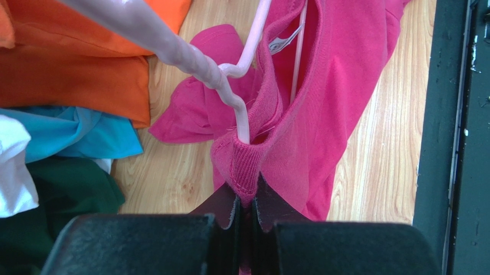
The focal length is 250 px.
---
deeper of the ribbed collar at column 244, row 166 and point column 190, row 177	point column 190, row 177
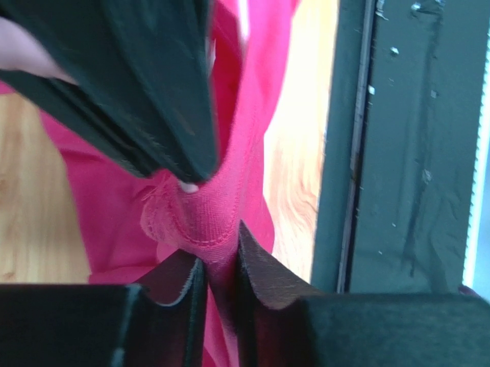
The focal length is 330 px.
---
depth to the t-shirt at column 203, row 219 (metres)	0.09
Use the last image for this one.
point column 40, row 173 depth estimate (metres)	0.26
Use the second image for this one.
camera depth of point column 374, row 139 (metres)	0.32
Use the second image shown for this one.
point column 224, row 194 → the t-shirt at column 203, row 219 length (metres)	0.01
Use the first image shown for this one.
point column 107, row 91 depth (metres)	0.32
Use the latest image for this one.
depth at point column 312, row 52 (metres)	0.30
